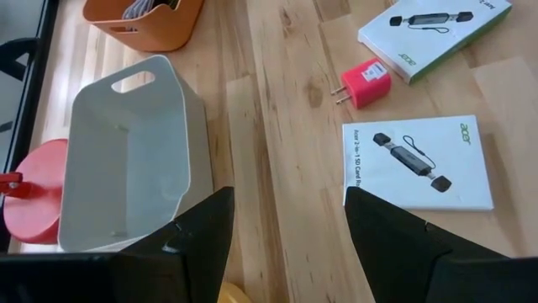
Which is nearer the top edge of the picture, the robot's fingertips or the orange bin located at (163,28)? the orange bin located at (163,28)
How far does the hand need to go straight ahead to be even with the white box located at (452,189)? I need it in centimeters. 11.2 cm
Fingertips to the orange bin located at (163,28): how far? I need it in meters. 0.358 m
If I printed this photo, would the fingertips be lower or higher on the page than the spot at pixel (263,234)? higher
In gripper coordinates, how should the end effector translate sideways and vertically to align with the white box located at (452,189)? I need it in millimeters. right: 146 mm, down: 53 mm
